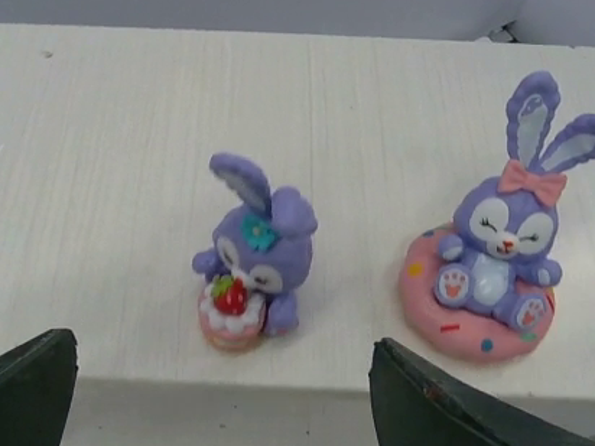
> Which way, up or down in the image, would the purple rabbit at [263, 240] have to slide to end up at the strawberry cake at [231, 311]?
Down
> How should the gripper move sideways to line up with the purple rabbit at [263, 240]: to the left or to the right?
Right
